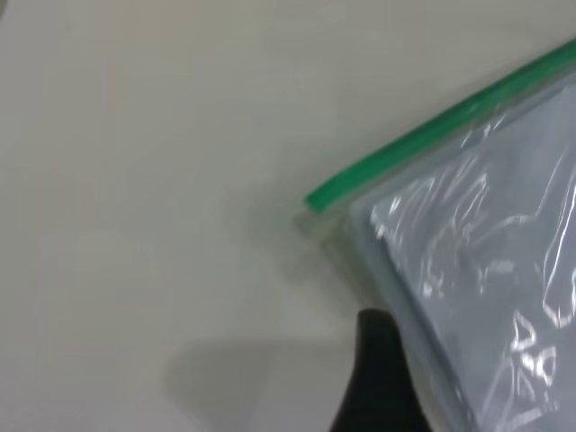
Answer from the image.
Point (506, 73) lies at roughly 10 inches from the camera.
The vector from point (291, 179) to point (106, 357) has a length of 4 inches.
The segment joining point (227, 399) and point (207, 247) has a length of 2 inches.
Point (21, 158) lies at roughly 9 inches from the camera.
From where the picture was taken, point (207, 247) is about 9 inches away.
